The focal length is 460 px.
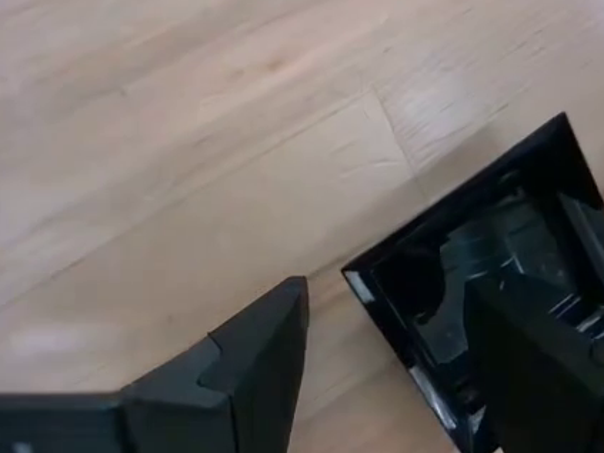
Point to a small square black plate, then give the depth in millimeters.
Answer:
(529, 236), 110 millimeters

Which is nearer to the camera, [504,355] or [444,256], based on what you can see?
[504,355]

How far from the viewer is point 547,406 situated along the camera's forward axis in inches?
2.68

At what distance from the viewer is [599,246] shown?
105 mm

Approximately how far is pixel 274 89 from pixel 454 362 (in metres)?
0.077

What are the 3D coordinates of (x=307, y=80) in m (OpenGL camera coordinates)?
(0.001, 0.031, -0.100)

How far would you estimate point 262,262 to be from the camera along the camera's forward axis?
104 millimetres

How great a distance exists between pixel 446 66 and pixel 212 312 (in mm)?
77

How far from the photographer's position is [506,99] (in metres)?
0.109

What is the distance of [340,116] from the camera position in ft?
0.336

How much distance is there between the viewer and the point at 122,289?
10.0cm

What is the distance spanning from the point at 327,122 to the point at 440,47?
3.2 cm

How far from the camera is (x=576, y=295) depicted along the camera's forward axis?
0.377 ft

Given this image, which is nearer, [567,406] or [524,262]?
[567,406]

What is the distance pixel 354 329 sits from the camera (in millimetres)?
111

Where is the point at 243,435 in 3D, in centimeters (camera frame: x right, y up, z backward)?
(-0.7, -2.7, -6.2)
